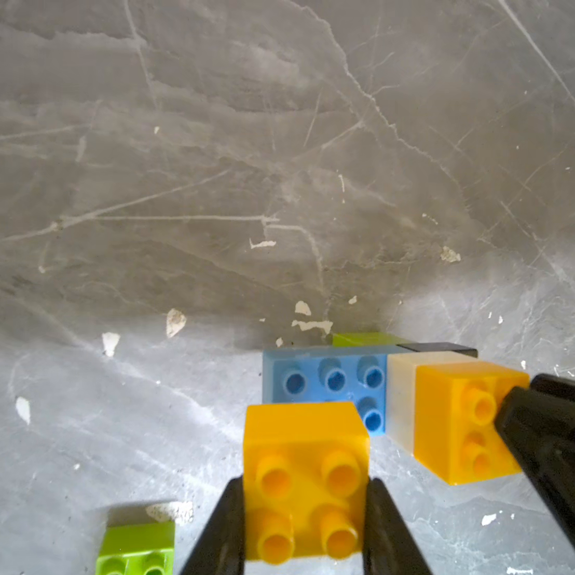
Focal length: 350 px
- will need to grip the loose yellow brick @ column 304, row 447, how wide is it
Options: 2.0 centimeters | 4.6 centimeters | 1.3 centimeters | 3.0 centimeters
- 3.0 centimeters
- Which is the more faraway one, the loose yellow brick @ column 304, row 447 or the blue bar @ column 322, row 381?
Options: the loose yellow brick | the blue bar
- the blue bar
